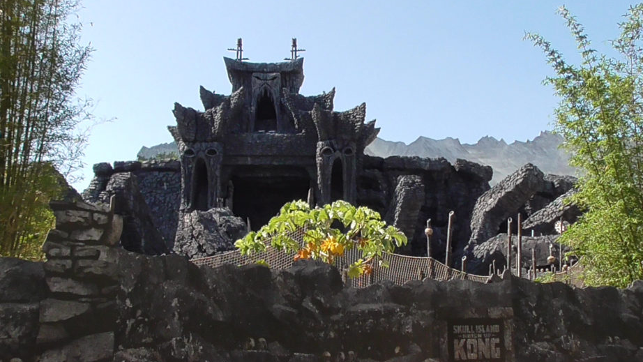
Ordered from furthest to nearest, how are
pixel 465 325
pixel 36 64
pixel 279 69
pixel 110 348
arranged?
pixel 279 69 → pixel 36 64 → pixel 465 325 → pixel 110 348

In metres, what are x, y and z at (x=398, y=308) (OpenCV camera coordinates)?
(0.57, 0.94, 4.87)

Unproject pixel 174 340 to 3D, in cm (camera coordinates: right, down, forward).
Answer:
(-91, 99, 412)

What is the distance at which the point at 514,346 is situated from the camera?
516 cm

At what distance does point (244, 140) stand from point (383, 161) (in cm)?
509

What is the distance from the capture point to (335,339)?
15.2 ft

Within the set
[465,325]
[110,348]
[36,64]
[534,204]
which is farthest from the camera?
[534,204]

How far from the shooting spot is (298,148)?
2238cm

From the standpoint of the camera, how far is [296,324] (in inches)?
179

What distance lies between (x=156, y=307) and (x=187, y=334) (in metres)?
0.26

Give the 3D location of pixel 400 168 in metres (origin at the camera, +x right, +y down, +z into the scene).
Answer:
(2.82, -0.45, 23.43)

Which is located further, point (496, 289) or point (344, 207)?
point (344, 207)

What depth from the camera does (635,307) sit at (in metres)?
5.83

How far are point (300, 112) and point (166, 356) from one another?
19.3 metres

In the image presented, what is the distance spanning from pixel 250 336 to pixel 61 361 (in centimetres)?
116

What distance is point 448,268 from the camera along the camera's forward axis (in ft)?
33.8

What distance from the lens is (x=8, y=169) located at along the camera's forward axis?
19.1ft

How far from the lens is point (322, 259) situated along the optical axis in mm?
6747

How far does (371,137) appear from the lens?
902 inches

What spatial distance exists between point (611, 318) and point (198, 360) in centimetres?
361

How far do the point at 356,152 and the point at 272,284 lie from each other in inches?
712

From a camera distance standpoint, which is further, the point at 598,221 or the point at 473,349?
the point at 598,221

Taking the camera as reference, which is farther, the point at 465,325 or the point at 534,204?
the point at 534,204
